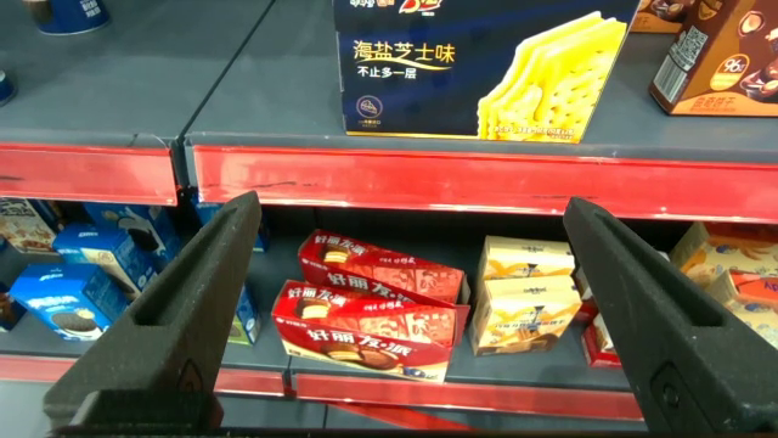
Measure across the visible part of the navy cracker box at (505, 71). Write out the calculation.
Actual size ≈ 15.9 cm
Edges: (340, 71), (609, 71)
Size in pixels = 609 - 340 = 269 px
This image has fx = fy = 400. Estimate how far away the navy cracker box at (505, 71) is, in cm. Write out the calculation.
Depth = focal length · actual size / size in pixels = 400 · 15.9 / 269 = 23.6 cm
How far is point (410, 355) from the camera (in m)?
0.53
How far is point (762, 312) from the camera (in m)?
0.49
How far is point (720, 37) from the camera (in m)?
0.25
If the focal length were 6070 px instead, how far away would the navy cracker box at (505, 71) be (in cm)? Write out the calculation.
Depth = focal length · actual size / size in pixels = 6070 · 15.9 / 269 = 358.8 cm
